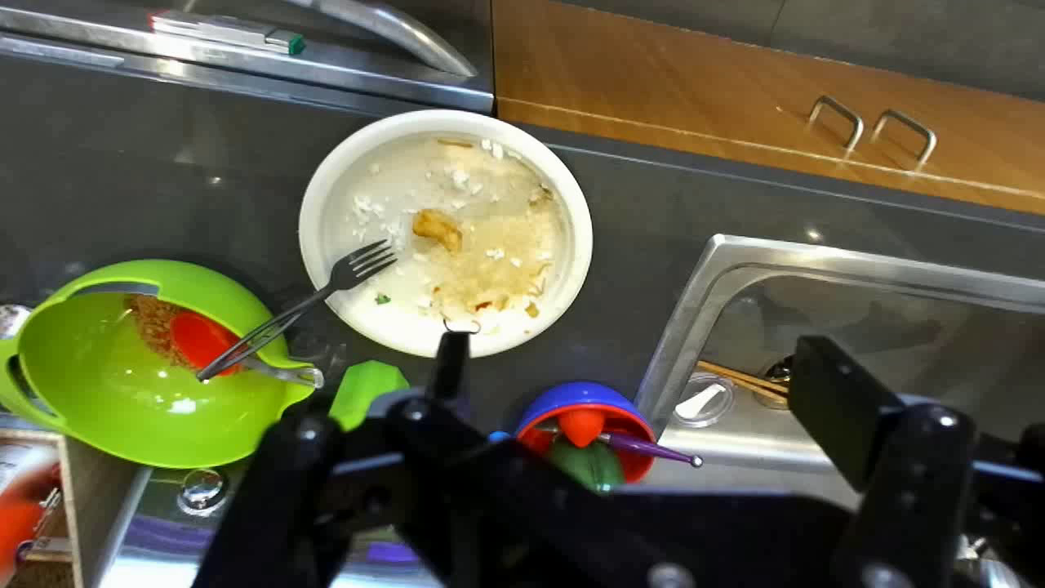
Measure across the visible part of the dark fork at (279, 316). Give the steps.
Physical size ~ 15.3 cm
Opposite edges: (212, 360), (391, 245)
Size in pixels = sqrt((391 - 212)**2 + (360 - 245)**2) = 213 px
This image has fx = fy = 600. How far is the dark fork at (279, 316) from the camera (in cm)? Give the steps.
Distance from the camera = focal length * physical size / size in pixels = 600 * 15.3 / 213 = 43.1 cm
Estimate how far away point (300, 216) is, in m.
0.446
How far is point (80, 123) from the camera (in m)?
0.420
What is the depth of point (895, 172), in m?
0.632
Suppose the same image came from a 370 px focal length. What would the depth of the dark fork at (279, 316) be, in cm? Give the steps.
Distance from the camera = focal length * physical size / size in pixels = 370 * 15.3 / 213 = 26.6 cm
